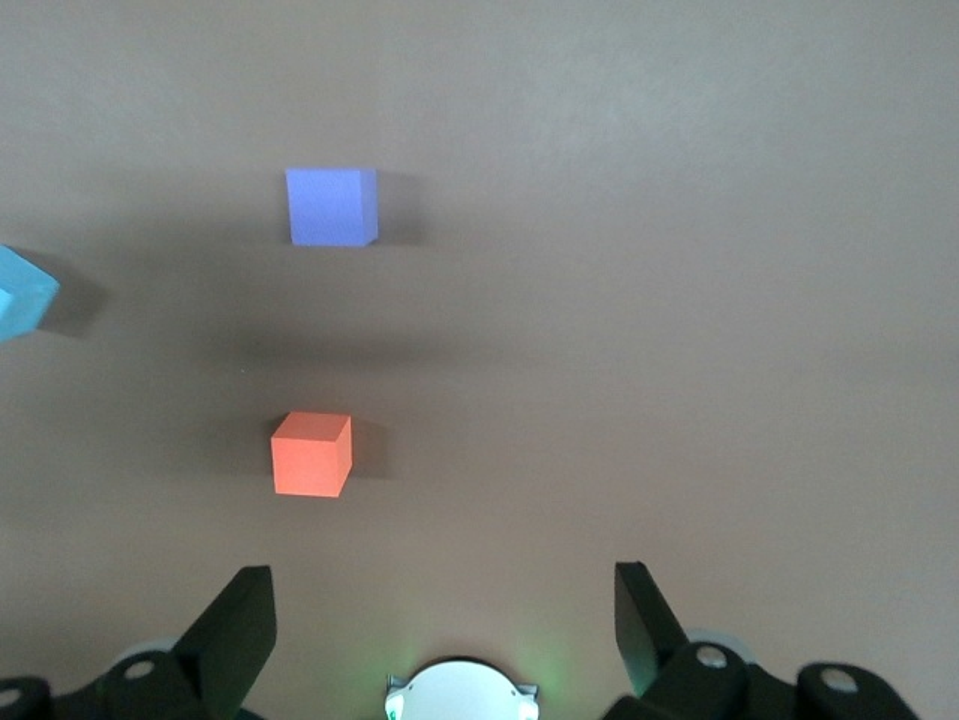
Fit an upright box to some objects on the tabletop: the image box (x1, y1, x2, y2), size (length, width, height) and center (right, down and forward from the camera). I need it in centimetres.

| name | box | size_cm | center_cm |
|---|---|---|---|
| blue cube | [286, 168, 378, 246] | [6.6, 6.0, 6.1] | [-12.0, -13.2, 49.7] |
| orange cube | [271, 411, 352, 498] | [6.7, 6.3, 6.2] | [-16.0, 8.8, 57.6] |

